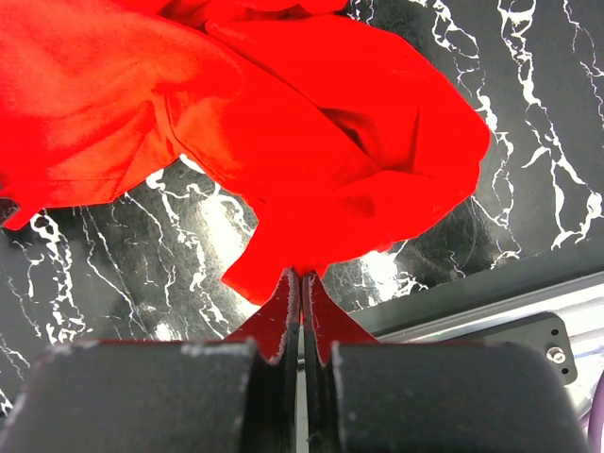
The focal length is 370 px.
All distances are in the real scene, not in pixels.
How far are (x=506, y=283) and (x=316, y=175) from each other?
7.64 inches

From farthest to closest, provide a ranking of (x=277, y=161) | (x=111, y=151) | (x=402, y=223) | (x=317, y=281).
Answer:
(x=111, y=151) → (x=277, y=161) → (x=402, y=223) → (x=317, y=281)

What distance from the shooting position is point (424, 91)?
27.2 cm

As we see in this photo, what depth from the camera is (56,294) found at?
1.217 ft

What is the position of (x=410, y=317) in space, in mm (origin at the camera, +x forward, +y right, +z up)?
(340, 96, -80)

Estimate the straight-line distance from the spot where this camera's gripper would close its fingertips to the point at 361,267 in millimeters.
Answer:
191

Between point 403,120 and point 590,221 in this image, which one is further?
point 590,221

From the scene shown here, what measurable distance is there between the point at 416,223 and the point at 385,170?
1.99 inches

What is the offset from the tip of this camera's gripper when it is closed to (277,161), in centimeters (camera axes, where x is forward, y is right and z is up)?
(13.9, -2.0, 7.3)

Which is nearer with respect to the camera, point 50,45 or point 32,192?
point 50,45

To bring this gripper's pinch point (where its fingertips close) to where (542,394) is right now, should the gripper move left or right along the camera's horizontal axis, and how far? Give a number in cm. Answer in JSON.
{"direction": "right", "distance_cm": 2.2}

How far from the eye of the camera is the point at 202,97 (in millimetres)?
285

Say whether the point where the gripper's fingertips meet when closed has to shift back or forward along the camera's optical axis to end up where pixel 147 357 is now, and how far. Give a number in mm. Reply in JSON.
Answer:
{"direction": "back", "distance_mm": 116}

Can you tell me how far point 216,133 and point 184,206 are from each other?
8.2cm

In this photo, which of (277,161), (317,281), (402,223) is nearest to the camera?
(317,281)

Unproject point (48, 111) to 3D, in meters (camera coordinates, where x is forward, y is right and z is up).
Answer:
(0.320, -0.226, 0.104)

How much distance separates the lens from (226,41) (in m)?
0.270

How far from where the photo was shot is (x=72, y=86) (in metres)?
0.311

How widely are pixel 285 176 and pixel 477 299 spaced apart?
20.3 centimetres

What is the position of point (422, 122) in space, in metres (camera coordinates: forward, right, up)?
(0.272, 0.086, 0.080)

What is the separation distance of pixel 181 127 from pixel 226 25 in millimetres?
84

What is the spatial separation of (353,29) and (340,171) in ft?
0.339

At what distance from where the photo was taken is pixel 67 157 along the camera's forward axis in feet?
1.076

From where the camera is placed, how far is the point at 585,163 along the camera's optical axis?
11.58 inches

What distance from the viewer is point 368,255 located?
0.329 m

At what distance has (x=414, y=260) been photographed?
326 mm
